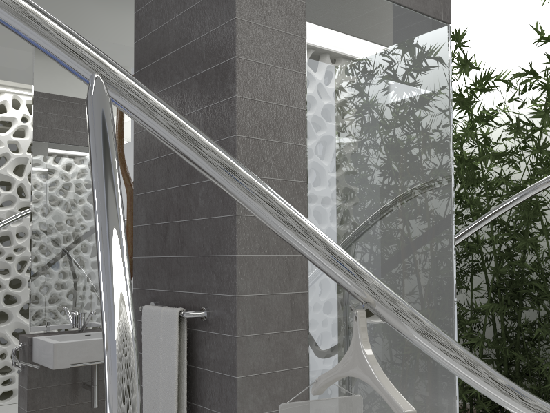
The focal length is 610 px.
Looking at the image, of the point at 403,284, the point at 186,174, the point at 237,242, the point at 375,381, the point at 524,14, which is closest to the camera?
the point at 375,381

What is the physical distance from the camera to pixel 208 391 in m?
2.13

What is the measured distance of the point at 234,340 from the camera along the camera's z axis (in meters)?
2.02

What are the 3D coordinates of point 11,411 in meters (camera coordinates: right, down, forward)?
(-2.52, 1.96, 5.92)

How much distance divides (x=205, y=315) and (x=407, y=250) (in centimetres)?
92

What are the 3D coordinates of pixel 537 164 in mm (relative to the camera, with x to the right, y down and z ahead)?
(2057, -328, 4708)

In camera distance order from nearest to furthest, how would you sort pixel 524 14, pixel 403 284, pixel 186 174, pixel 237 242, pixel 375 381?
pixel 375 381 → pixel 237 242 → pixel 186 174 → pixel 403 284 → pixel 524 14

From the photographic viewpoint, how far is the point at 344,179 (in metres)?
2.35

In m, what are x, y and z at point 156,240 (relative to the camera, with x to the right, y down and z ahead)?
(-0.47, 0.14, 2.49)

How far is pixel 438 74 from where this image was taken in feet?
9.05

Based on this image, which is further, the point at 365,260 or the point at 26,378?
the point at 26,378

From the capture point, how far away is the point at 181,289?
2.31 metres

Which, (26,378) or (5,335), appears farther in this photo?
(5,335)

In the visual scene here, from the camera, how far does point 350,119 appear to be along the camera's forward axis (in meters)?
2.40

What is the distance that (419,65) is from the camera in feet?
8.80

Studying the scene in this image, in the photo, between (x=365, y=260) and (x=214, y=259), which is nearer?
(x=214, y=259)

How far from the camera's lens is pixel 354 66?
2.43 m

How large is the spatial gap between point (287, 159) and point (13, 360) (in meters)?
2.58

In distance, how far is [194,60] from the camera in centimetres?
231

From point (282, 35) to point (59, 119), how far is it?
7.95 ft

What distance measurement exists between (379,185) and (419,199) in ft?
0.85

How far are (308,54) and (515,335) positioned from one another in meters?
3.84

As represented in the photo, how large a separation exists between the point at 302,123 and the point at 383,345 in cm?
94
